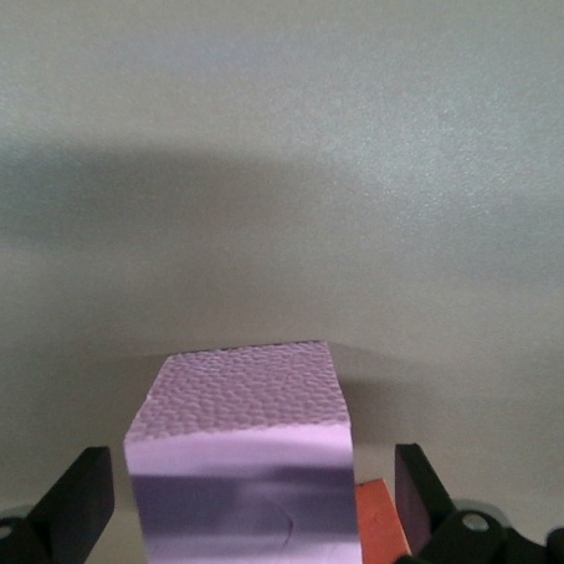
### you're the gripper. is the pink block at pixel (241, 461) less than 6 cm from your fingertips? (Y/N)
Y

